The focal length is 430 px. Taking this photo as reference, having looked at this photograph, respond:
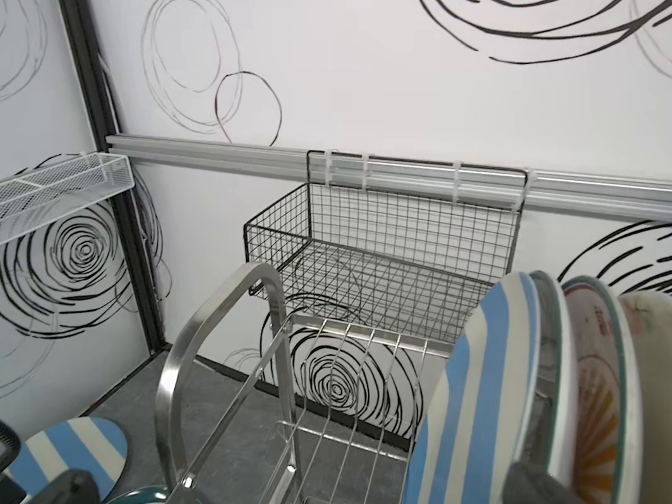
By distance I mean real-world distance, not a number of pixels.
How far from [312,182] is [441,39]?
0.721 ft

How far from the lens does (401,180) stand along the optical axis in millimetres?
514

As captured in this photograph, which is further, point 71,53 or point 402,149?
point 71,53

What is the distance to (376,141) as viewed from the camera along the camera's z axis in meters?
0.55

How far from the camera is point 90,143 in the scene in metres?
0.73

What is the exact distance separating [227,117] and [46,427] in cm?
62.7

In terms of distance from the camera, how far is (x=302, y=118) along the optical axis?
0.58m

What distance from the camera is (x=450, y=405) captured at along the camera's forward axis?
27.0cm

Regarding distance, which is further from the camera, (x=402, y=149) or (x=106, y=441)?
(x=106, y=441)

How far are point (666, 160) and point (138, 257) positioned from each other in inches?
33.03

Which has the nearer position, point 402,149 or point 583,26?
point 583,26

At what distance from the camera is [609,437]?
0.566ft

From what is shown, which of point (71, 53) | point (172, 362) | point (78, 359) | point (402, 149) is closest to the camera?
point (172, 362)

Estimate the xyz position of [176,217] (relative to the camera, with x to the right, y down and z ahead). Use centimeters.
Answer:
(-31.0, -6.2, 78.6)

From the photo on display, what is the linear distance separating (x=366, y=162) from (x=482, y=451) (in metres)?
0.37

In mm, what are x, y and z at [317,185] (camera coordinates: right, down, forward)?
(-29, -85, 574)

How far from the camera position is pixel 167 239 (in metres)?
0.82

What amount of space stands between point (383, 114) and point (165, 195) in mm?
461

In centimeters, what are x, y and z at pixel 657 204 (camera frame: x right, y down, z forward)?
(30.3, -4.3, 43.1)

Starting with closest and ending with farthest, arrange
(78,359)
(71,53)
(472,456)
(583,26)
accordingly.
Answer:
1. (472,456)
2. (583,26)
3. (71,53)
4. (78,359)

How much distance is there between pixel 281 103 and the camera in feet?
1.92

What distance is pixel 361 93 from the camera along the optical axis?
0.53 metres

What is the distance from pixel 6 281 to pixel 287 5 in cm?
59.0
